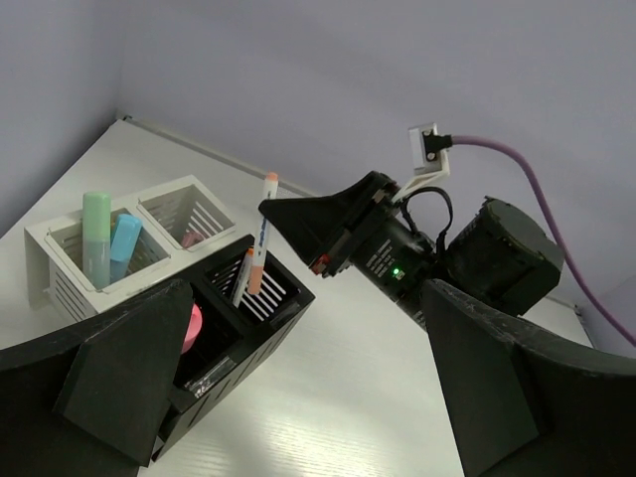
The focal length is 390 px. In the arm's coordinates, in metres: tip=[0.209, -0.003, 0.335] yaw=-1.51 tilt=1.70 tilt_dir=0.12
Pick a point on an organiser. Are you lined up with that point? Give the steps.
Organiser: pixel (177, 208)
Spot straight below the gripper: below the picture
Error right in the picture ~ -0.077 m
Error up in the picture ~ 0.276 m
Picture right, in the arm's axes = (cos(yaw), sin(yaw)) = (cos(-1.51), sin(-1.51)) = (0.061, -0.998)
Picture up, in the arm's axes = (-sin(yaw), cos(yaw)) = (0.998, 0.061)
Move = error right * picture right + error up * picture up = -0.077 * (0.061, -0.998) + 0.276 * (0.998, 0.061) = (0.271, 0.094) m
New position = tip + move = (0.209, -0.003) + (0.271, 0.094) = (0.480, 0.091) m
Length of the move = sqrt(0.271**2 + 0.094**2) = 0.287 m
Lined up (within 0.02 m)? 0.287 >= 0.02, so no
